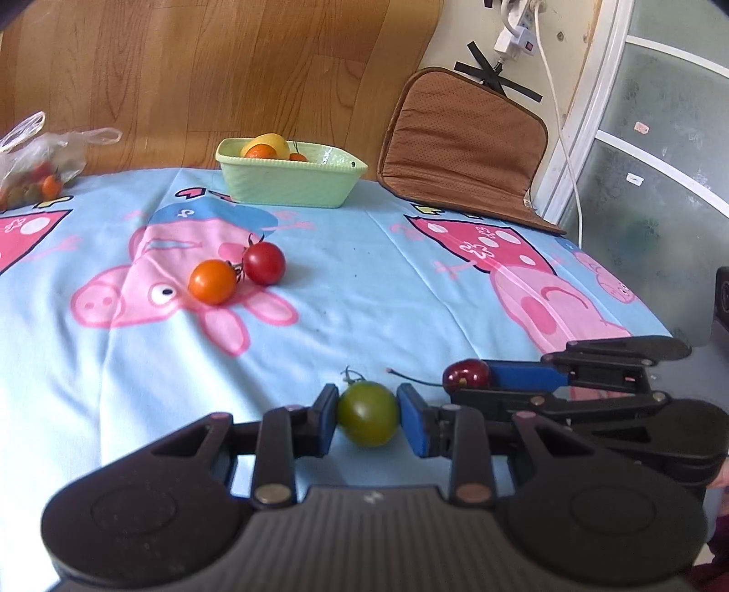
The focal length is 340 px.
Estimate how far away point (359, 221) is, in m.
0.36
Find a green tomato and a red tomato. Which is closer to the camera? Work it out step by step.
Green tomato: at (368, 412), depth ~ 13.6 cm
Red tomato: at (264, 264), depth ~ 22.0 cm
Comparison: 13.6 < 22.0
Closer: green tomato
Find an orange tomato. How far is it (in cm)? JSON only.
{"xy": [213, 280], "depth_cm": 19.3}
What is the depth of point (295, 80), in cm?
42.7
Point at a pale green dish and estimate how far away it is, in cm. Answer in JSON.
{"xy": [322, 181], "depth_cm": 34.6}
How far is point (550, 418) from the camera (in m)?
0.13
